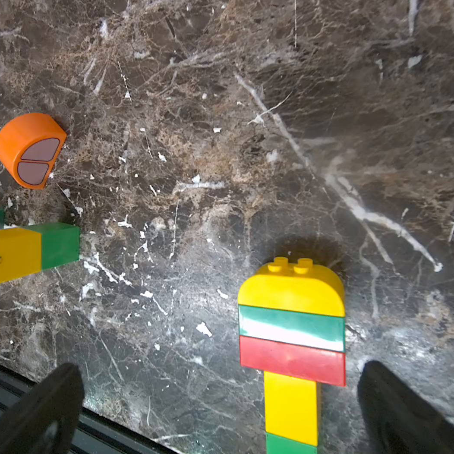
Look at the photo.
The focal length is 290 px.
If we only count the gripper's forward direction, how far is the marble from the fingertips?
(a) 11.8 cm
(b) 5.6 cm
(c) 24.9 cm
(d) 2.7 cm
a
Horizontal alignment with the marble requires moving which way, left or right?
(a) left
(b) right
b
Robot, how far up or down in your own frame do you need to shift to line up with the marble?
(a) up by 5.8 cm
(b) down by 5.8 cm
a
